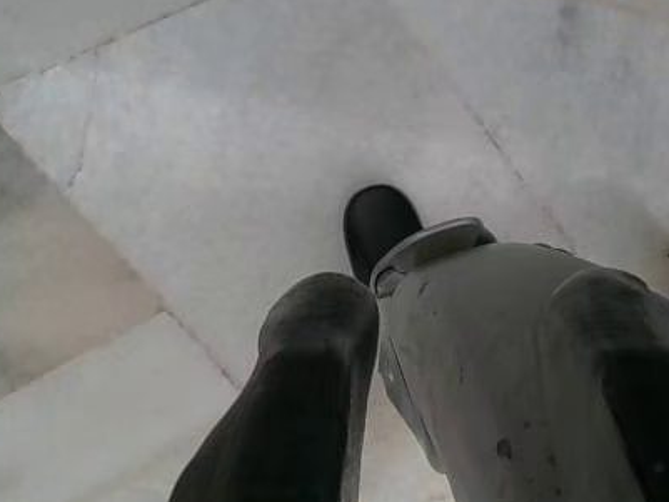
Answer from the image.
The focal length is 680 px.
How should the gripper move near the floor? Lower it slowly and stop before the tips press hard against the stone.
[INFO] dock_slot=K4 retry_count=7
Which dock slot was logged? The logged dock slot was K4.
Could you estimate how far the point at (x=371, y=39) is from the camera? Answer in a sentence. The point at (x=371, y=39) sits 22.4 in from the camera.
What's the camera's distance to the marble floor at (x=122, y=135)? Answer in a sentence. The estimated depth of the marble floor at (x=122, y=135) from the camera is 23.2 in.
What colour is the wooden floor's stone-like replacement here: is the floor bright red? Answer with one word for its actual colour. Grey
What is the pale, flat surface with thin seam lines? A tiled stone floor
